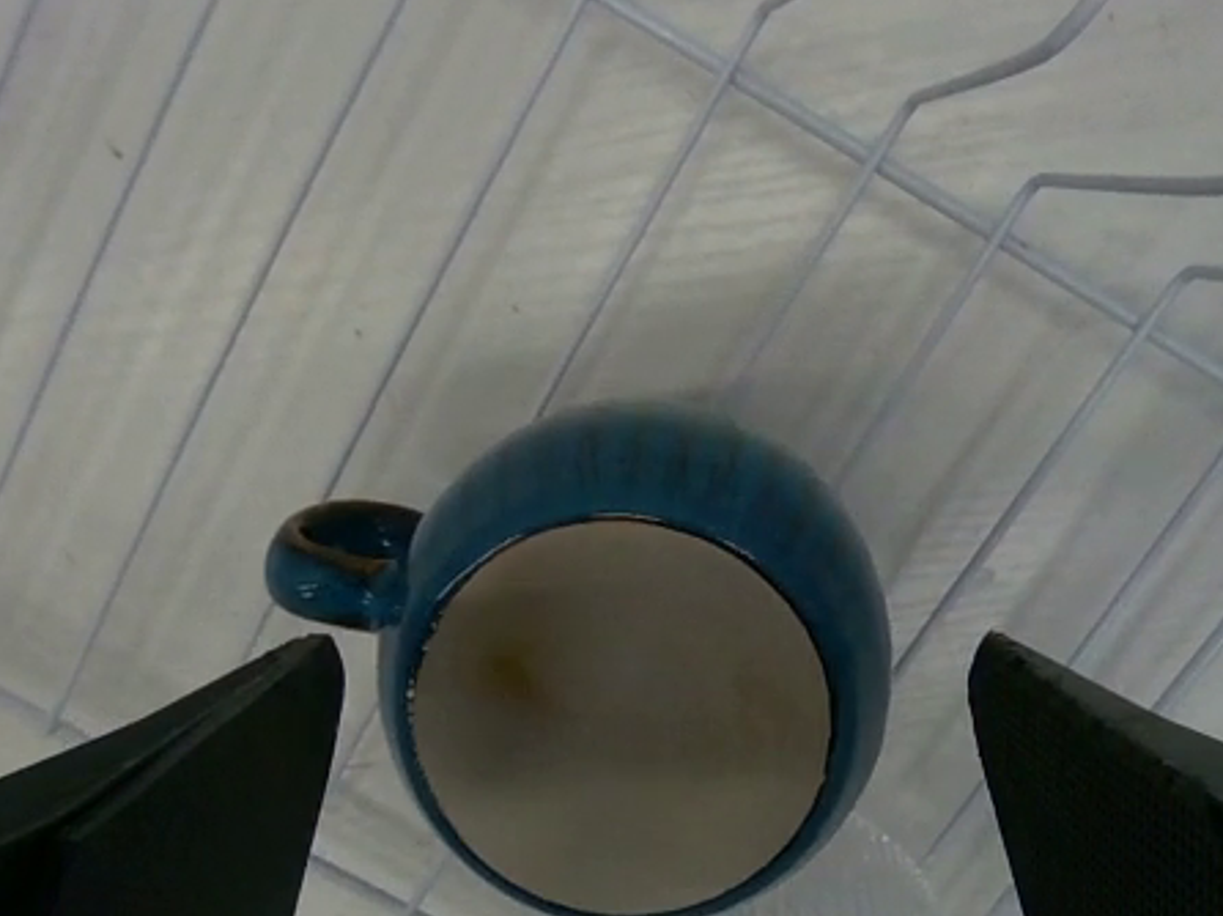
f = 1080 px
Please determine how far apart the blue cup located at <632, 632> and the rack located at <47, 281> are. [centimeters] 16.7
need width of the blue cup
[centimeters] 7.9
